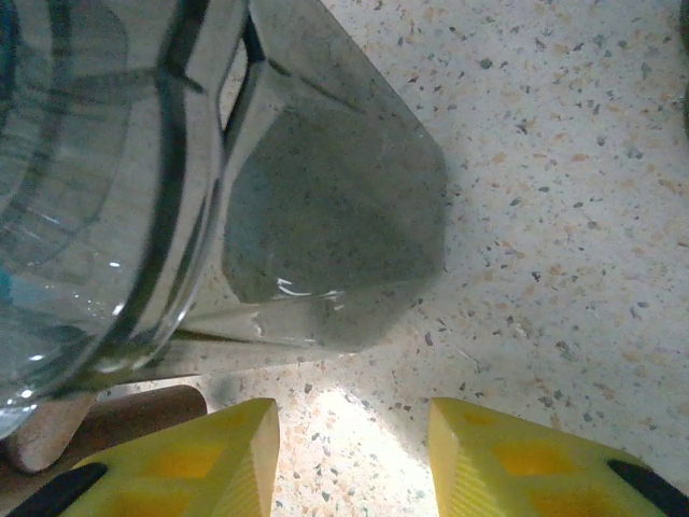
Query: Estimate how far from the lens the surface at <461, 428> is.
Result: Around 7.4 cm.
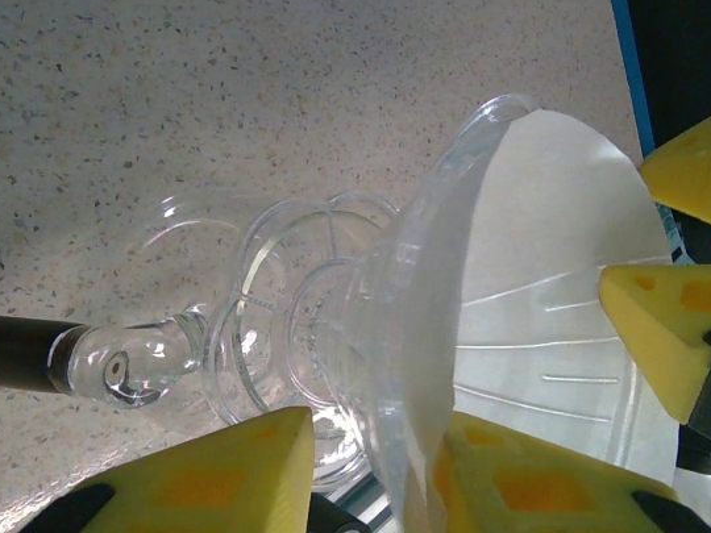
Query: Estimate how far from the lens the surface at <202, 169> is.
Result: Around 25.8 cm.
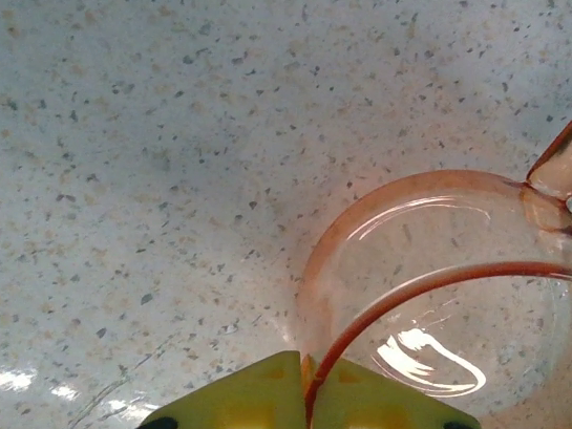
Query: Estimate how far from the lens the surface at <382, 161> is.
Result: Around 15.4 cm.
